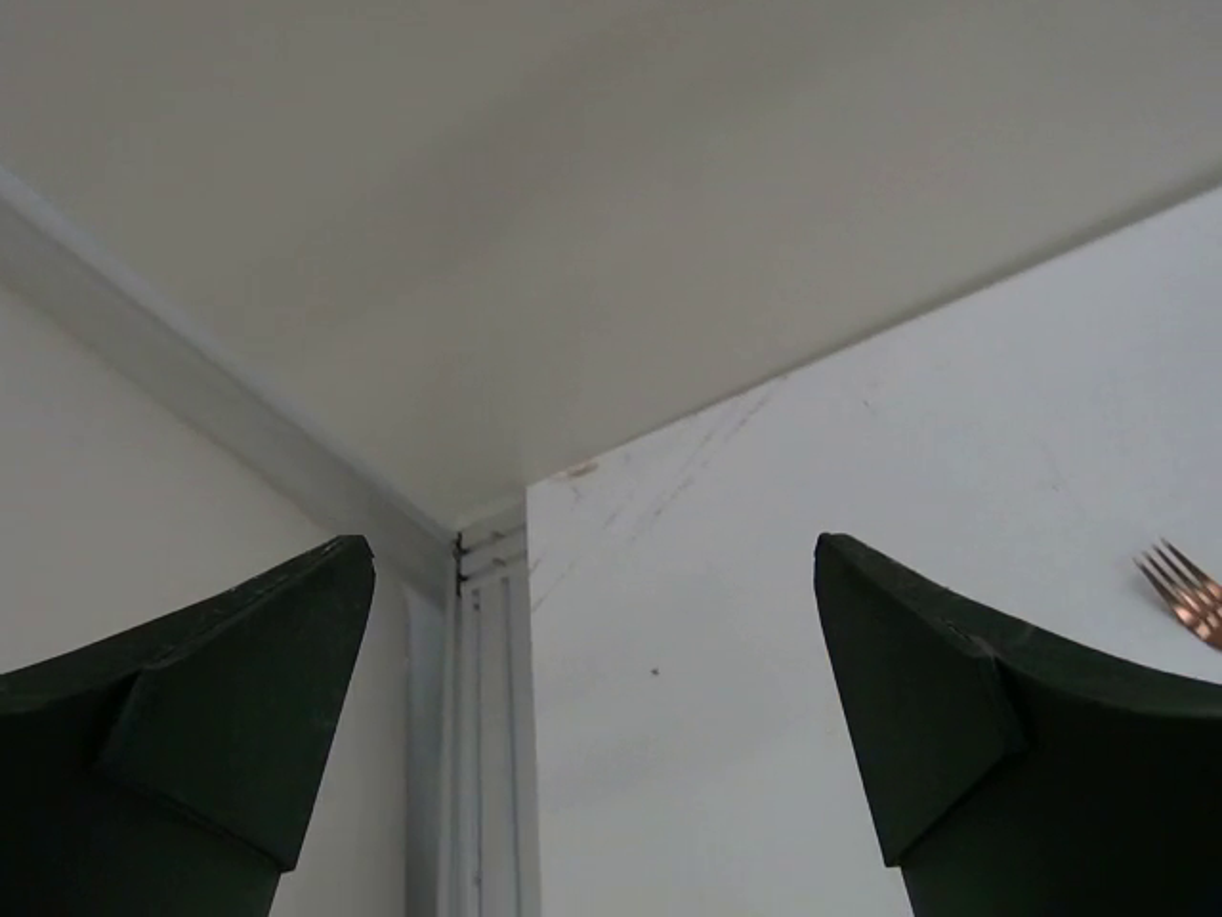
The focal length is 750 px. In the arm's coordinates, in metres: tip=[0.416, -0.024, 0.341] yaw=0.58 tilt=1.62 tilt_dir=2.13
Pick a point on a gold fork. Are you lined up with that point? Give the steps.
Gold fork: at (1186, 587)
Where the gripper would land if it went straight down: (900, 897)
Error right in the image ≈ 0.179 m
Error up in the image ≈ 0.122 m
Image right, in the arm's axes = (cos(yaw), sin(yaw)) = (cos(0.58), sin(0.58)) = (0.836, 0.548)
Image up, in the arm's axes = (-sin(yaw), cos(yaw)) = (-0.548, 0.836)
Move = error right * image right + error up * image up = 0.179 * (0.836, 0.548) + 0.122 * (-0.548, 0.836) = (0.083, 0.200) m
Target = tip + move = (0.416, -0.024) + (0.083, 0.200) = (0.499, 0.176) m
Distance to move = sqrt(0.083^2 + 0.200^2) = 0.217 m
Lined up (within 0.02 m)? 0.217 >= 0.02, so no
